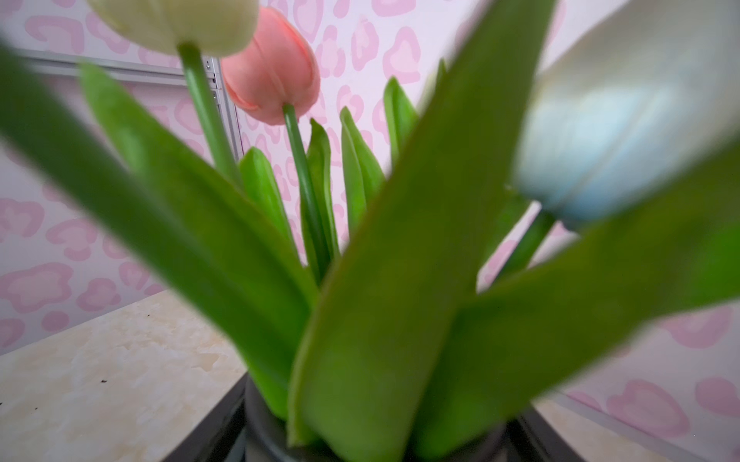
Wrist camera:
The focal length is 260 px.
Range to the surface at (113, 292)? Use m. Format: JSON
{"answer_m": 0.538}
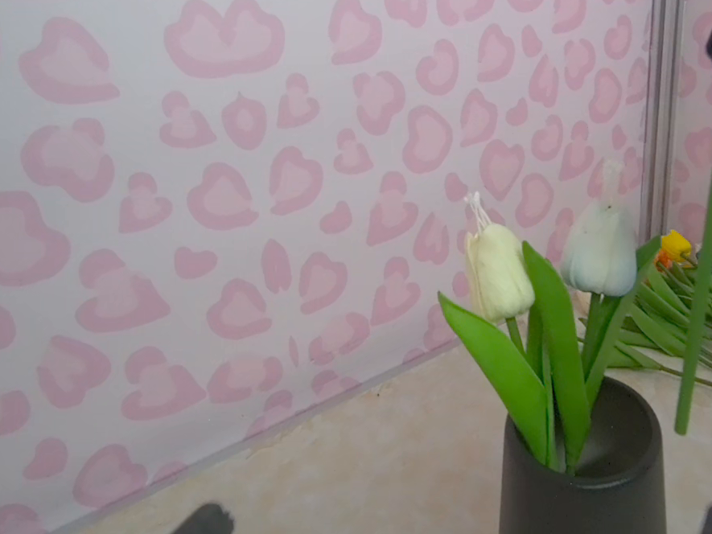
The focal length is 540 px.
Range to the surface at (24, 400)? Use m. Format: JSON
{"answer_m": 0.532}
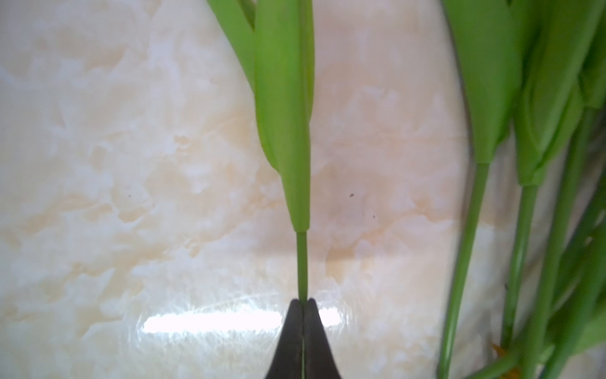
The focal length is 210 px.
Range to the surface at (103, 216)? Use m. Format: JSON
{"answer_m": 0.110}
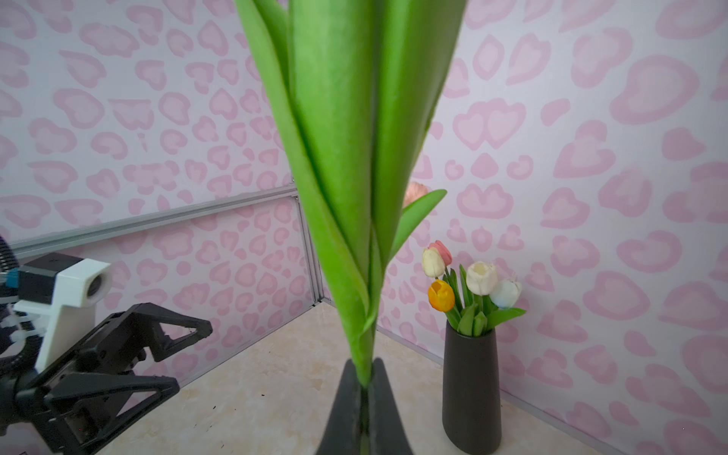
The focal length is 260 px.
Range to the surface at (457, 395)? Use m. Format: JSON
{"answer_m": 0.413}
